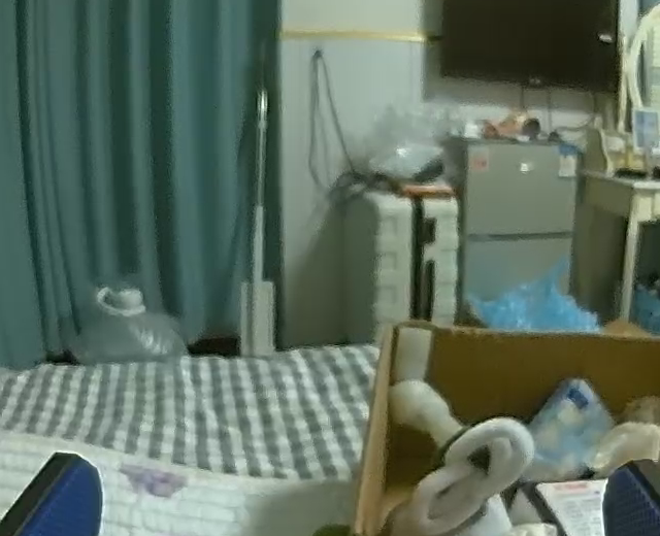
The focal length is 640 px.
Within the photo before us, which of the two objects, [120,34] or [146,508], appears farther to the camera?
[120,34]

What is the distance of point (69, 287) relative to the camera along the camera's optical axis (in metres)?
2.201

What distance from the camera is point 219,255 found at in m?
2.302

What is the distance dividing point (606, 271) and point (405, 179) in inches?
33.73

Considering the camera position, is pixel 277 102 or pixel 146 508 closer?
pixel 146 508

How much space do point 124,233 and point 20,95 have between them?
63.1 centimetres

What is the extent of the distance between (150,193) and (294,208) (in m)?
0.521

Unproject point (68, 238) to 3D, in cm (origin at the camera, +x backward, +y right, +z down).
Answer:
(-216.0, -94.1, -11.0)

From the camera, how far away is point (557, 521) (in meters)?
0.295

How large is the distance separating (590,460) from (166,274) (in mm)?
2064

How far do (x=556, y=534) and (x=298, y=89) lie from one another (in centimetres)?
203.0

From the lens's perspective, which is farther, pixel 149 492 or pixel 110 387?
pixel 110 387

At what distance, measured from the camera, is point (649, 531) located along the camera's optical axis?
3.53 inches

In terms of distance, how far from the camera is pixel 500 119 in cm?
222.8

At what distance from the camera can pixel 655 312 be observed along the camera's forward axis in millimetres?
2031

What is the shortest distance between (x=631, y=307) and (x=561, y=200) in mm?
496

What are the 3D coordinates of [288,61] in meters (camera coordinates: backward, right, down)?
(-2.130, -0.147, -0.717)

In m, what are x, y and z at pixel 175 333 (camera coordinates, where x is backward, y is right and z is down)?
(-1.684, -0.417, 0.175)

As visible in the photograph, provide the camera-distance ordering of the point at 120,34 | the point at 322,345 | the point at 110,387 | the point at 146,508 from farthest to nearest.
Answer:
the point at 322,345 → the point at 120,34 → the point at 110,387 → the point at 146,508

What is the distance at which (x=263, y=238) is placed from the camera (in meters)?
2.260

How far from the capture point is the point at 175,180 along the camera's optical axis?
2.171m

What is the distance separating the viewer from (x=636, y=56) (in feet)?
7.194

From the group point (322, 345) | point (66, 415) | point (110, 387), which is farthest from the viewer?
point (322, 345)
